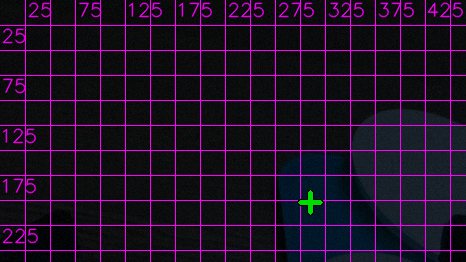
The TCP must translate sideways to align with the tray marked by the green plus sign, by 46 mm right.
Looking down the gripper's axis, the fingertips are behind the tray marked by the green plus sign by 191 mm.
